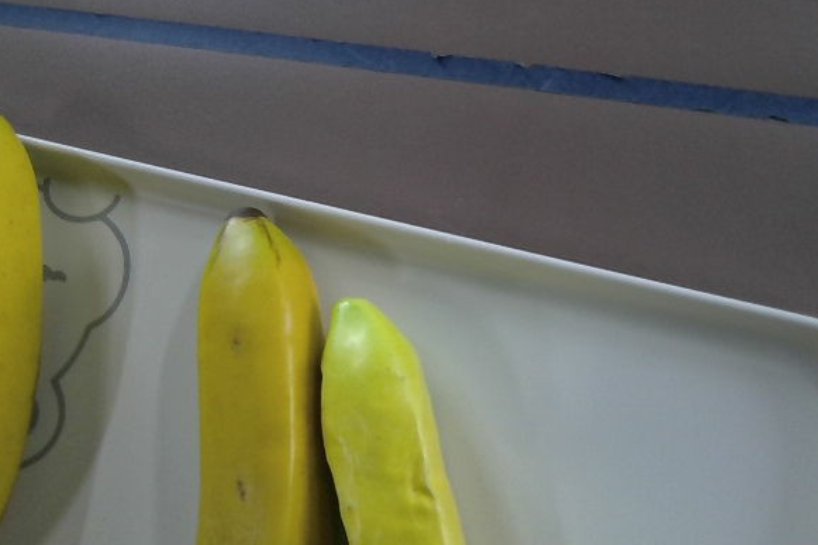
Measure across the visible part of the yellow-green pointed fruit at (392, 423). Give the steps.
True size ~ 3.1 cm
Edges: (324, 441), (432, 414)
Apparent size = sqrt((432 - 324)**2 + (441 - 414)**2) = 111 px
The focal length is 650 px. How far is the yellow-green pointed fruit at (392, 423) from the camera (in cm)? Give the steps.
Depth = focal length * true size / apparent size = 650 * 3.1 / 111 = 18.2 cm
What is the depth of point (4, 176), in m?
0.21
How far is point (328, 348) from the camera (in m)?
0.19
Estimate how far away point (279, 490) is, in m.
0.17
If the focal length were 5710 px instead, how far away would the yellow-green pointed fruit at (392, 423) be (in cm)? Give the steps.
Depth = focal length * true size / apparent size = 5710 * 3.1 / 111 = 159.5 cm
